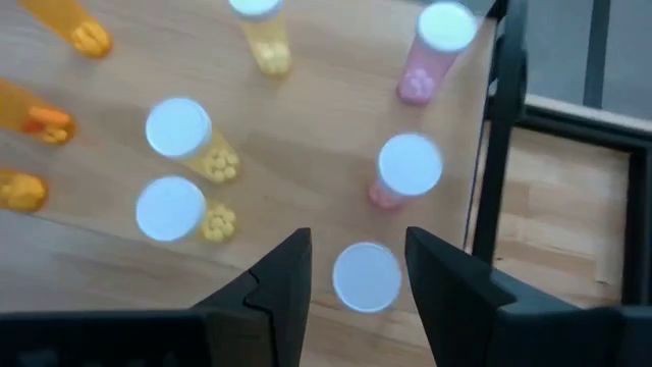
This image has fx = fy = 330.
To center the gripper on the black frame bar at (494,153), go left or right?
right
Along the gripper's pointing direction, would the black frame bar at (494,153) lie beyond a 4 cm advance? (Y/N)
Y
